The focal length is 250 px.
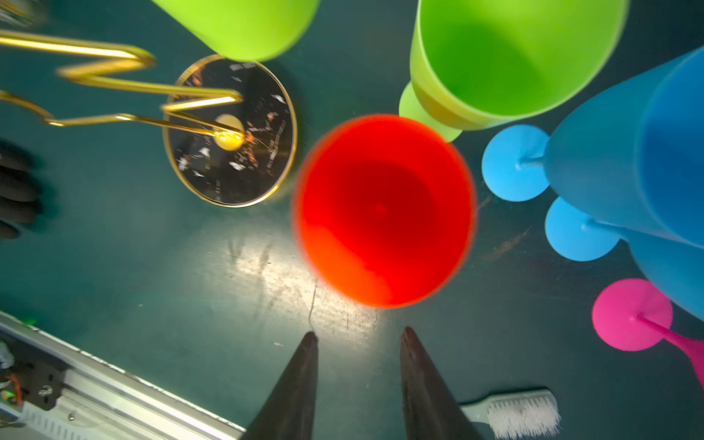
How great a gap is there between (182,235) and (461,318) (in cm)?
35.5

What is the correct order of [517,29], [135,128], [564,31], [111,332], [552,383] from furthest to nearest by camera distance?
[111,332] → [135,128] → [552,383] → [517,29] → [564,31]

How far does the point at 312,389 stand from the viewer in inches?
3.29

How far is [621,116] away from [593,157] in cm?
2.0

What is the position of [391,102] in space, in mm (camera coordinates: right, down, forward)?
(41, -100, 269)

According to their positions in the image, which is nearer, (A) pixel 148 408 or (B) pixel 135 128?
(B) pixel 135 128

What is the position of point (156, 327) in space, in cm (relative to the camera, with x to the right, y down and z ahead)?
(-26.7, 16.0, 33.3)

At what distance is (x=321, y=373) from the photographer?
31.1 cm

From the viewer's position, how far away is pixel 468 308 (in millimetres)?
281

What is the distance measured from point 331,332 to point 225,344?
0.144m

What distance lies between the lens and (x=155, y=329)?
333 millimetres

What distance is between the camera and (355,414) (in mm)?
311

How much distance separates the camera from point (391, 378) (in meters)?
0.300

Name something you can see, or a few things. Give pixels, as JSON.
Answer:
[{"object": "red wine glass", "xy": [384, 211]}]

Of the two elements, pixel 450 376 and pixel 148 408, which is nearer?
pixel 450 376

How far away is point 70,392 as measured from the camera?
1.180ft

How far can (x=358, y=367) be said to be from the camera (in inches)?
11.99

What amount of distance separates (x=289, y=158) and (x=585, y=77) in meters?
0.234
